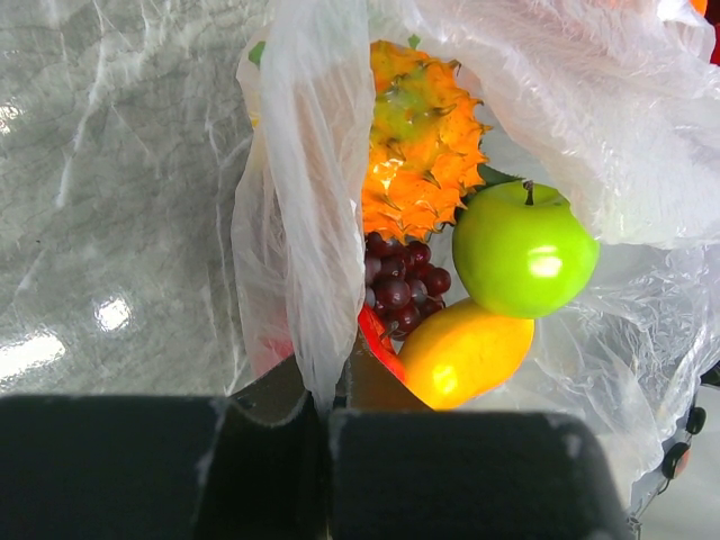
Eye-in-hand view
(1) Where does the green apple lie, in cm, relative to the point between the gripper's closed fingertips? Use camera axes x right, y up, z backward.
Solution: (9.3, 2.8, -8.1)
